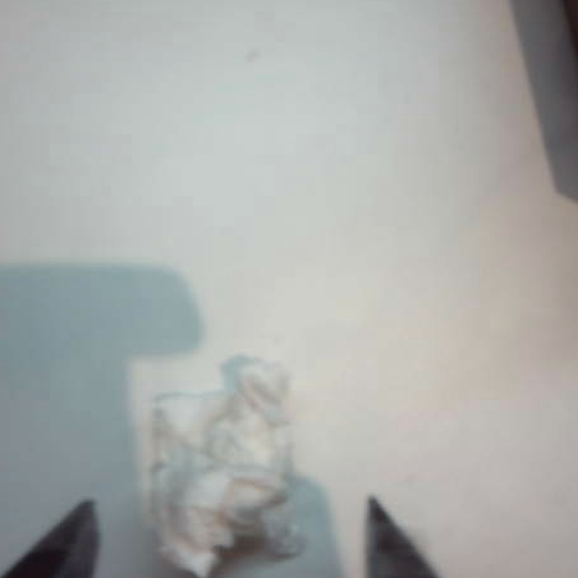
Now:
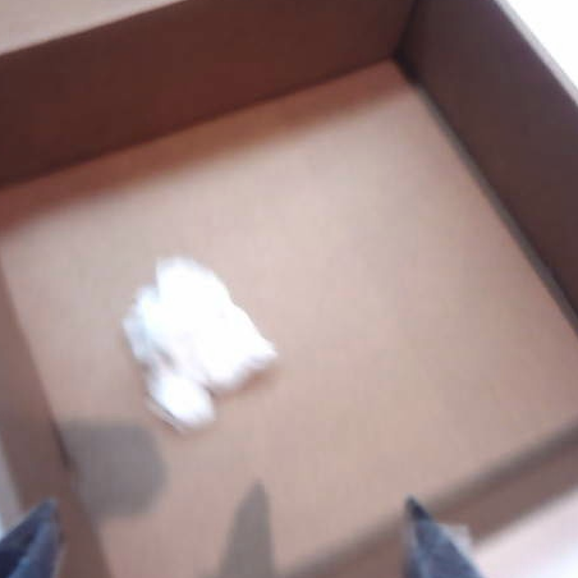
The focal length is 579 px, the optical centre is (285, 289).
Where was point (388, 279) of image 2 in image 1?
out of view
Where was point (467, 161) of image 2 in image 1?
out of view
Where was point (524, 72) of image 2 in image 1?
out of view
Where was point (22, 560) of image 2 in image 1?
on the gripper
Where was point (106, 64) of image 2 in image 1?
out of view
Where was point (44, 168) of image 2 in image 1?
out of view
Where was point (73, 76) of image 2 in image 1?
out of view
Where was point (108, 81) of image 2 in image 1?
out of view
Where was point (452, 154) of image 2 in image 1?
out of view
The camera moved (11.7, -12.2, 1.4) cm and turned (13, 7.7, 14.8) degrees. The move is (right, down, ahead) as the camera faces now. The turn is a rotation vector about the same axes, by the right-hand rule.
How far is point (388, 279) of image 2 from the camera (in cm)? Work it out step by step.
In image 1: out of view, so can't triangulate
Depth by eye ≈ 22.8 cm
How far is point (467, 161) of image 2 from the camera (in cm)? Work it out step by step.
In image 1: out of view, so can't triangulate
Depth by eye ≈ 25.0 cm
